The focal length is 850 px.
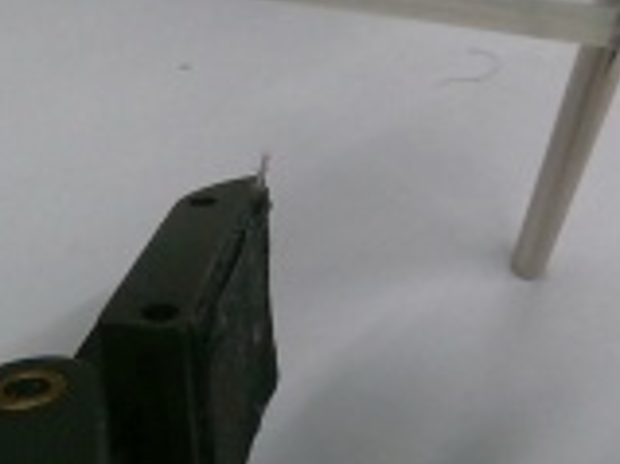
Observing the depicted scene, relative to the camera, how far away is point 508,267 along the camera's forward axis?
140 mm

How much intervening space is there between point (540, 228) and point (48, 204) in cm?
7.6

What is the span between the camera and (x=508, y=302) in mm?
137

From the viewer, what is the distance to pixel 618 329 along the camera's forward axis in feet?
0.449

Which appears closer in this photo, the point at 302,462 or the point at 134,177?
the point at 302,462

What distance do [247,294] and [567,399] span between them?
2.56 inches

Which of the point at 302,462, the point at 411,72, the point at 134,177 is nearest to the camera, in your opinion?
the point at 302,462

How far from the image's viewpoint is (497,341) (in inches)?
5.23

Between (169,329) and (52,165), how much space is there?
75 millimetres

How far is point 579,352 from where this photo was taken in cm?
13.4

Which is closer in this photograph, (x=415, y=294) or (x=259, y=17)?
(x=415, y=294)

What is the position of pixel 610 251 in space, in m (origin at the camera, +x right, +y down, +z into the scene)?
(0.053, 0.003, 0.145)

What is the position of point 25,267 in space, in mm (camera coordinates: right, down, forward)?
(-41, 5, 129)

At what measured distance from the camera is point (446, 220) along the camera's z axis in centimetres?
14.3

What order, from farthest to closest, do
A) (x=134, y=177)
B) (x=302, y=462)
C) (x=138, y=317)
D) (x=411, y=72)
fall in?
(x=411, y=72) → (x=134, y=177) → (x=302, y=462) → (x=138, y=317)

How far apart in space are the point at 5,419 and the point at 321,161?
0.086 metres

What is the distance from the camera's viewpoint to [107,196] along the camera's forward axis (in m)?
0.137

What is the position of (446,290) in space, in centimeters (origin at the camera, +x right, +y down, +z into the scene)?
(2.2, 1.0, 13.6)

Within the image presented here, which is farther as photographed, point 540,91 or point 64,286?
point 540,91

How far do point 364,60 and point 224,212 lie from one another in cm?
7.7

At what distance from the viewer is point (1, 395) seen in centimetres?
7.2

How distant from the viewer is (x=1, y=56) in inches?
5.85
